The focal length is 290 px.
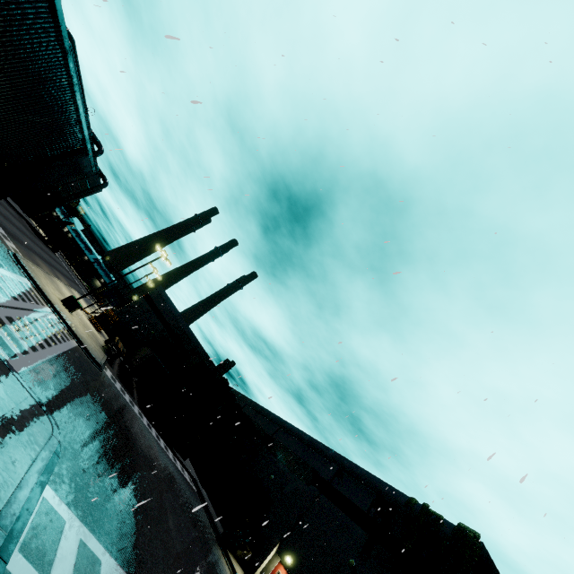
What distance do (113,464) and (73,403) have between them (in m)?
3.21

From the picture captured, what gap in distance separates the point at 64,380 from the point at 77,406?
1.61 m

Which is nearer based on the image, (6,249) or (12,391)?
(12,391)

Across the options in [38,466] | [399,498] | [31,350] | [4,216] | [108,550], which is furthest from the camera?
[4,216]

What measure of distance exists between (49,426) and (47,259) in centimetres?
4348

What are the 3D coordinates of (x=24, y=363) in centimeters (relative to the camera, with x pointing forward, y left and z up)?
(1077, 985, -288)

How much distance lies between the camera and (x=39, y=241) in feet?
158

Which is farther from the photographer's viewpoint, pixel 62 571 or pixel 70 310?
pixel 70 310

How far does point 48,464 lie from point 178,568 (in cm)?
763

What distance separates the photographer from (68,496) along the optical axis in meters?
7.74

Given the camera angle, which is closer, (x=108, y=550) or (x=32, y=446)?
(x=32, y=446)

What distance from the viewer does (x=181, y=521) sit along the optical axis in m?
16.0

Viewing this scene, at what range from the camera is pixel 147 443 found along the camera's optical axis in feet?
70.1

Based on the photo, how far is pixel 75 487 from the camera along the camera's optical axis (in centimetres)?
836

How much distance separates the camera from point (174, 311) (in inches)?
1983

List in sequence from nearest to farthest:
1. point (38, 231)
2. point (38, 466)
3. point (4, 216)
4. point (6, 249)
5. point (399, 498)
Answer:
point (38, 466) → point (399, 498) → point (6, 249) → point (4, 216) → point (38, 231)

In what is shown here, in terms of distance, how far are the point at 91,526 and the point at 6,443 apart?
3.51 m

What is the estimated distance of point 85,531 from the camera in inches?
292

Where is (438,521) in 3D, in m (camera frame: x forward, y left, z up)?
(17.27, -9.09, -14.11)

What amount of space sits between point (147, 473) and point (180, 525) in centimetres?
324

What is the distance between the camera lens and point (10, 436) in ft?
21.7

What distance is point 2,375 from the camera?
26.5 ft

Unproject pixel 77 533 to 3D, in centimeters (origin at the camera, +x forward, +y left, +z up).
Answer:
(706, 515, -606)
